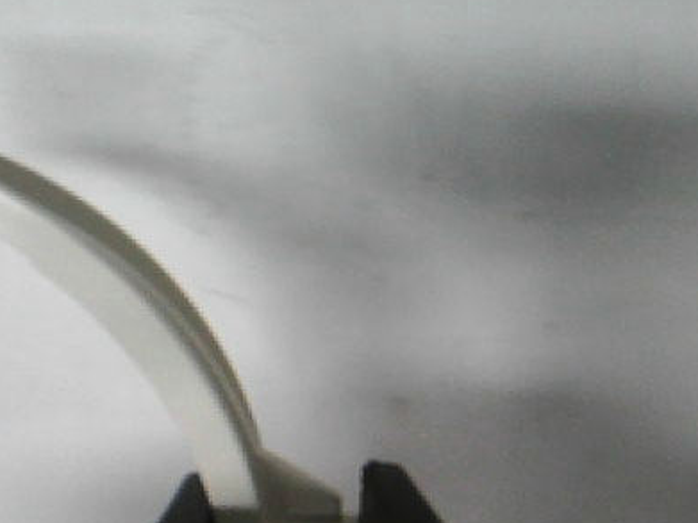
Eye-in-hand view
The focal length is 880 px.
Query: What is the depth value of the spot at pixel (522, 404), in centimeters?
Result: Roughly 16 cm
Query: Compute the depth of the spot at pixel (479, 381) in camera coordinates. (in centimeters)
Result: Roughly 16 cm
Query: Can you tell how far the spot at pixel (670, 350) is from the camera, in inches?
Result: Roughly 7 in
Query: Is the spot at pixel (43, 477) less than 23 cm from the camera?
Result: Yes
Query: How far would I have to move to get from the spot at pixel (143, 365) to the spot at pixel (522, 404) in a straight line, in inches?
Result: Roughly 3 in
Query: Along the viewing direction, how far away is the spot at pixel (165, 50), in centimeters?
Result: Roughly 16 cm
